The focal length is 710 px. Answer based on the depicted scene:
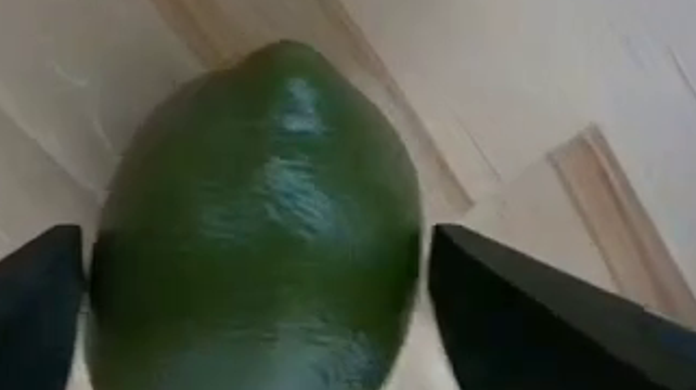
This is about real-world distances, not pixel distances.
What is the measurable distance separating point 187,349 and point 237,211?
0.071ft

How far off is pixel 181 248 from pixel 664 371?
59mm

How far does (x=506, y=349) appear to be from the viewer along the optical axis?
9.3cm

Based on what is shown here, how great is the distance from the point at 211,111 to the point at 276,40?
0.032 metres

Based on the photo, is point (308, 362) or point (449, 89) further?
point (449, 89)

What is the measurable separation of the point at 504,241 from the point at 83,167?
91 millimetres

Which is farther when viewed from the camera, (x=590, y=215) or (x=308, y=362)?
(x=590, y=215)

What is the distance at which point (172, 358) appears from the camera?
101 millimetres

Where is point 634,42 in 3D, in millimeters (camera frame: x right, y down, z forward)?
(54, -30, 148)

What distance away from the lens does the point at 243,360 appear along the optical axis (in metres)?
0.101

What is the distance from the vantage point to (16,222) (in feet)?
0.430

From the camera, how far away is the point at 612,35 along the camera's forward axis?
146mm

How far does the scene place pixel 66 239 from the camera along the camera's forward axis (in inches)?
3.70

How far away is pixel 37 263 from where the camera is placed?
0.084m

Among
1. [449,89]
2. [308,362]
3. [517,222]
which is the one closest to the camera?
[308,362]

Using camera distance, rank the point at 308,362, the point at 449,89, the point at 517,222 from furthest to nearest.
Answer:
the point at 517,222 → the point at 449,89 → the point at 308,362

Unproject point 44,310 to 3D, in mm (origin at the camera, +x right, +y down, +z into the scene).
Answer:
(-36, 14, 81)

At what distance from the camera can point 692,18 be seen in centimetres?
14.8

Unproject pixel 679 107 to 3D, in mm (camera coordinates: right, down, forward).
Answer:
(66, -18, 158)

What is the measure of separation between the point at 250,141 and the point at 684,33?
0.317 ft

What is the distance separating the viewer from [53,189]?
0.130 metres

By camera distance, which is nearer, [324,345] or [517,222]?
[324,345]
